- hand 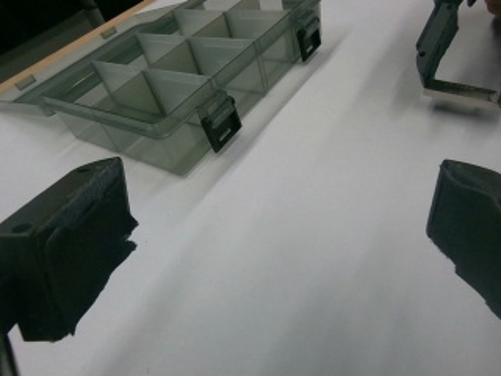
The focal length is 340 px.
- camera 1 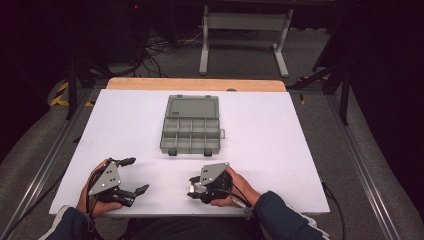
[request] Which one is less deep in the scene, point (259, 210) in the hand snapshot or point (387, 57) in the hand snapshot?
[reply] Point (259, 210) in the hand snapshot is closer to the camera.
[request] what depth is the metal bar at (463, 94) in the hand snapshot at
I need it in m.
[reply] It's about 0.186 metres away.
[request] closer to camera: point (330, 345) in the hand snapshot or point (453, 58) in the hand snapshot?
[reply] Pretty sure it's point (330, 345) in the hand snapshot.
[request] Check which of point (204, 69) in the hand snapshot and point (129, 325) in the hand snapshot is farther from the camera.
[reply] My answer is point (204, 69) in the hand snapshot.
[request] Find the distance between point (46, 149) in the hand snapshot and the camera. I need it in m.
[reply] I'd say 0.274 metres.
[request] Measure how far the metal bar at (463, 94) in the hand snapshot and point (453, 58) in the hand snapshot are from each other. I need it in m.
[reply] My estimate is 0.074 metres.
